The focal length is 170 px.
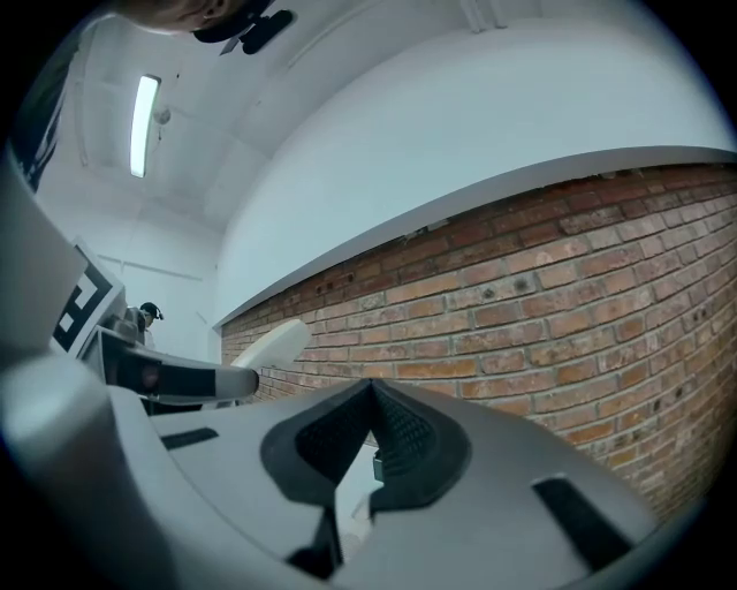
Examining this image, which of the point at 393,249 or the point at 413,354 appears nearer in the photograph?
the point at 413,354

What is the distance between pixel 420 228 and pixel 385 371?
1.602 feet

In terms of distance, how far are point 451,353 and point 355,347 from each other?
341 millimetres

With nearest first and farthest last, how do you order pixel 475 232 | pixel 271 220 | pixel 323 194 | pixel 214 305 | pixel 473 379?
pixel 473 379, pixel 475 232, pixel 323 194, pixel 271 220, pixel 214 305

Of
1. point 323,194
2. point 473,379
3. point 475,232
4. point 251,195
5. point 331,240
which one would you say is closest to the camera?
point 473,379

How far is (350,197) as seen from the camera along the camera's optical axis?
22.29 inches

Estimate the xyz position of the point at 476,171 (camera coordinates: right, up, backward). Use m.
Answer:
(0.252, 0.296, -0.327)

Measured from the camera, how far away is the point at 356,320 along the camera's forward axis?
0.647 meters

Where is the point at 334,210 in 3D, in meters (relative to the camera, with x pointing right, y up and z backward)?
(-0.135, 0.316, -0.607)

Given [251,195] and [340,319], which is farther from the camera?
[251,195]

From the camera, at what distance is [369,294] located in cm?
63.3

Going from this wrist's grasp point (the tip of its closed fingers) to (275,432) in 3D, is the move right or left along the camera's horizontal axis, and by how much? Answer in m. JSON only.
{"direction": "left", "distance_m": 0.025}

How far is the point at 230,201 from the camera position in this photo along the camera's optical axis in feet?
6.825

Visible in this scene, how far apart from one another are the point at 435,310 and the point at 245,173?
2762 millimetres

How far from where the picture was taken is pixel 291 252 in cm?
74.2

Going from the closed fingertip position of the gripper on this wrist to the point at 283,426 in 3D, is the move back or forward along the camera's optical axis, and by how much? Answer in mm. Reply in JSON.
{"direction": "back", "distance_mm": 57}

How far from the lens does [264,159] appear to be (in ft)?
5.304

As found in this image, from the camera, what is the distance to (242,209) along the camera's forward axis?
74.35 inches

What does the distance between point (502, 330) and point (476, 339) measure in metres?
0.072

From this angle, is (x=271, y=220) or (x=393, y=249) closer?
(x=393, y=249)

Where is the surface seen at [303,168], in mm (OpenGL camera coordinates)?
(-412, 774, -894)

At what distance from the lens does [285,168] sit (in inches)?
44.37

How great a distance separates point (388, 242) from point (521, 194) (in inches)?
18.09

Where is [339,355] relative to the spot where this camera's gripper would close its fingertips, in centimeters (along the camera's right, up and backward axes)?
(-11.9, -18.9, -56.3)

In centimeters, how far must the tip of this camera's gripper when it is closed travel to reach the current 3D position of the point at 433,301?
43.2

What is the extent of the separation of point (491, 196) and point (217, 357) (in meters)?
3.256

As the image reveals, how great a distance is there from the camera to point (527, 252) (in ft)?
1.175
